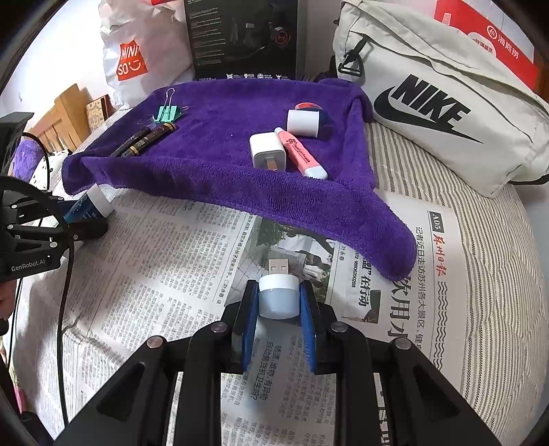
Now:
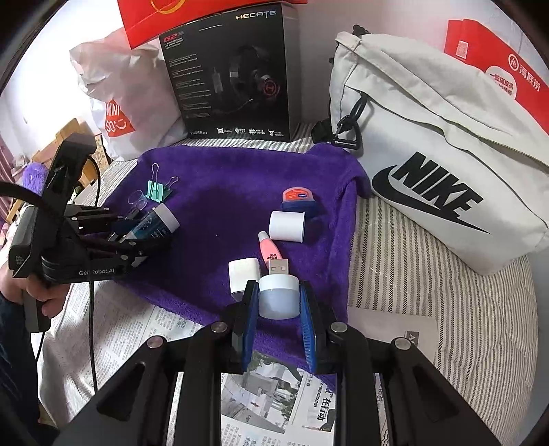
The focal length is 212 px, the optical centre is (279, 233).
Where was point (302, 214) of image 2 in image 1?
[317, 113]
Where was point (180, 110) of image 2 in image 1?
[193, 59]
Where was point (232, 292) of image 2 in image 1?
[254, 155]
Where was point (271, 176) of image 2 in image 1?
[282, 99]
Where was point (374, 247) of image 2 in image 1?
[381, 152]
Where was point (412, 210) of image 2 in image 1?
[411, 127]
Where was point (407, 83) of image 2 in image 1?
[399, 30]
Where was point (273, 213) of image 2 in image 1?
[290, 111]
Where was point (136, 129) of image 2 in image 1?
[149, 70]
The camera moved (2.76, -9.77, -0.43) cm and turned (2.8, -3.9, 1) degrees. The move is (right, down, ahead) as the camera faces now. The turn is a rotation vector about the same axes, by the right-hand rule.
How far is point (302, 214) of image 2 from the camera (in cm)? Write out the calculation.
Match in image 1: (317, 113)
Lens distortion: too large to triangulate
Depth ~ 19.3 cm
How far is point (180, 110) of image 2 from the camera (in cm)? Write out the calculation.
Match in image 1: (193, 59)
Lens distortion: too large to triangulate
Depth ~ 31.3 cm
